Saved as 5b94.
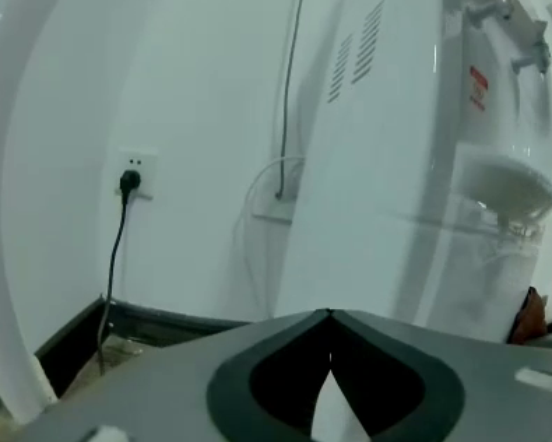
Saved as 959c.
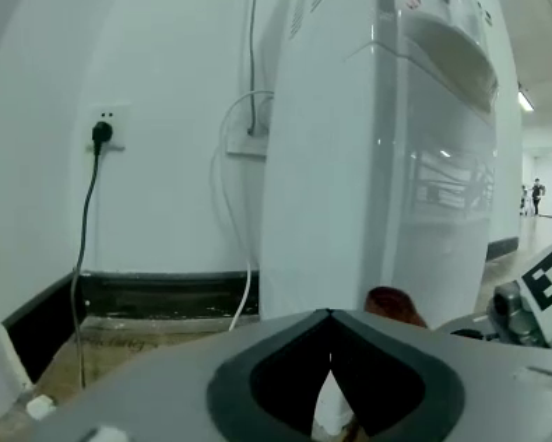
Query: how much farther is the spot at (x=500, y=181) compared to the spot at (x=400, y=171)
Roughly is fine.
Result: The front-to-back separation from the spot at (x=400, y=171) back to the spot at (x=500, y=181) is 49 centimetres.
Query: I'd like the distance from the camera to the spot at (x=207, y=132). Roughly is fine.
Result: The camera sees the spot at (x=207, y=132) at a depth of 39 centimetres.
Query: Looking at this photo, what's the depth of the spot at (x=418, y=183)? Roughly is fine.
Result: In camera coordinates, the spot at (x=418, y=183) has a depth of 15 centimetres.
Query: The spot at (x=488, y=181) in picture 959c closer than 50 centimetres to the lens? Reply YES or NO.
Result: YES
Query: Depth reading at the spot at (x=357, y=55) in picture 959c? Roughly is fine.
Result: The spot at (x=357, y=55) in picture 959c lies at roughly 14 centimetres from the camera.
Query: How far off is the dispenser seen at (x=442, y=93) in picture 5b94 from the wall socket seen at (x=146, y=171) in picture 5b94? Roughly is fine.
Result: The distance of the wall socket seen at (x=146, y=171) in picture 5b94 from the dispenser seen at (x=442, y=93) in picture 5b94 is about 46 centimetres.
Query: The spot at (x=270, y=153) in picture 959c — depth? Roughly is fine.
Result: Looking through the camera, the spot at (x=270, y=153) in picture 959c is about 37 centimetres away.
